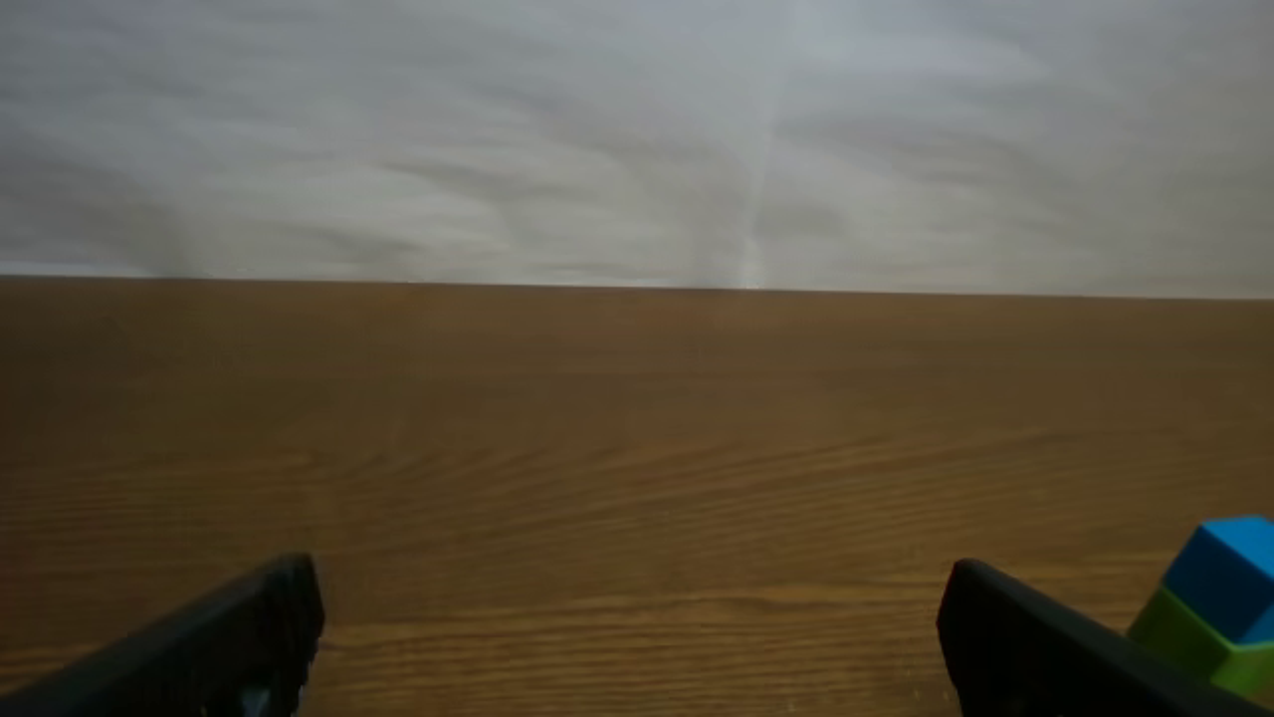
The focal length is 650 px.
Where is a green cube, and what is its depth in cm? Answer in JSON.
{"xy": [1169, 630], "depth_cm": 22.4}
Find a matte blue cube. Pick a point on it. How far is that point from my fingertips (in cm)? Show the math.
Where the fingertips would meet: pixel (624, 599), depth ~ 9.6 cm
Matte blue cube: pixel (1219, 578), depth ~ 21.2 cm
Ahead = object depth - fingertip depth = 21.2 - 9.6 = 11.6 cm
Right of the fingertips ~ 19.7 cm
Down from the fingertips ~ 3.6 cm
Distance = sqrt(ahead**2 + right**2 + down**2) = sqrt(11.6**2 + 19.7**2 + 3.6**2) = 23.1 cm
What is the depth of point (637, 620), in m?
0.305
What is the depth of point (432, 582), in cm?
31.3
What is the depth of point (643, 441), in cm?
43.1
